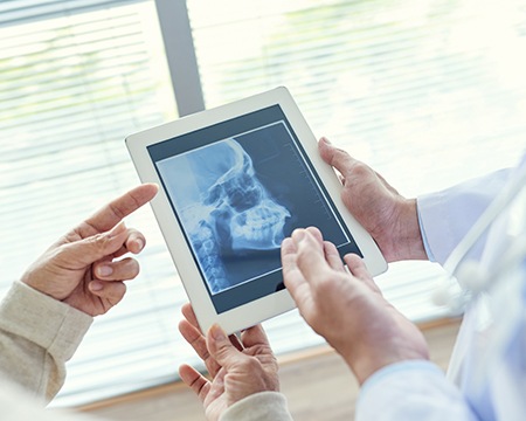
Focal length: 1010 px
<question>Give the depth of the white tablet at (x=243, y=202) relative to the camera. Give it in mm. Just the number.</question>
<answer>1119</answer>
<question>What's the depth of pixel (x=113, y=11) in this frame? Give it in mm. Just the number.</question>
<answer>1420</answer>
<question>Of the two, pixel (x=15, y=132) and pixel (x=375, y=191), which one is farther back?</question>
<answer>pixel (x=15, y=132)</answer>
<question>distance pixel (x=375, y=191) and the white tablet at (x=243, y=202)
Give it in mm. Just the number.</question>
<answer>160</answer>
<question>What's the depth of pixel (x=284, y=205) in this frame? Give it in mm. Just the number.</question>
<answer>1114</answer>
